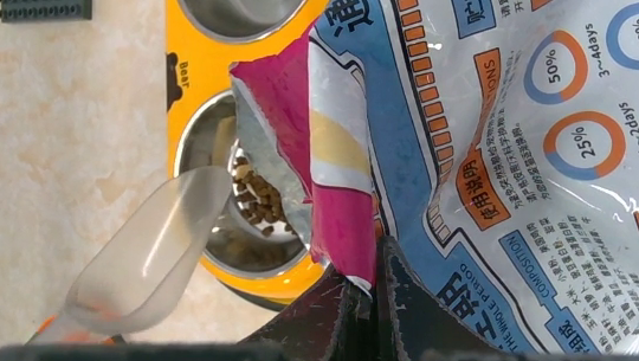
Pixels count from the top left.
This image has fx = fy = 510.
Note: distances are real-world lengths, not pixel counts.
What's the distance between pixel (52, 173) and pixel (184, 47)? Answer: 25.2 centimeters.
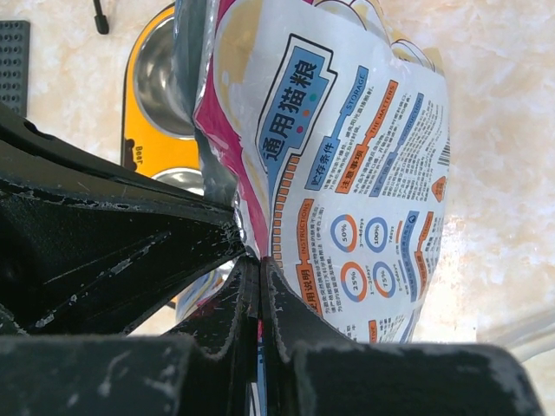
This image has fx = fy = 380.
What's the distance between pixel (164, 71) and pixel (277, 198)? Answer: 33.5 centimeters.
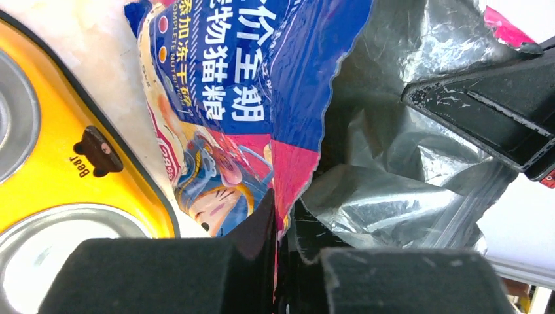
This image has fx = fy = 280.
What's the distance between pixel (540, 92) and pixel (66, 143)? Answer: 34.2 centimeters.
